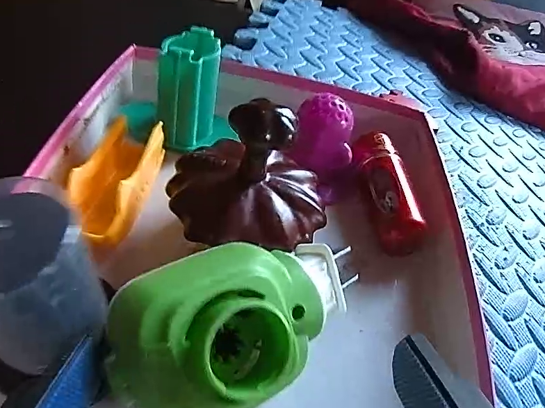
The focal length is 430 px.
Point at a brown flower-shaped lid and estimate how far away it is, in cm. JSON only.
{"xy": [241, 187], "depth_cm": 16.1}
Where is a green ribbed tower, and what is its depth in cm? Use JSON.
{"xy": [190, 89], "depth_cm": 19.6}
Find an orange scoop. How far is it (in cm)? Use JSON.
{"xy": [113, 179], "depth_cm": 17.8}
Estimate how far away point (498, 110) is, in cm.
35.3
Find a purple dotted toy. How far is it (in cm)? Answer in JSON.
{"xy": [322, 134], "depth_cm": 20.3}
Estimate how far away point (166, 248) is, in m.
0.182
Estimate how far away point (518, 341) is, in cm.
18.0
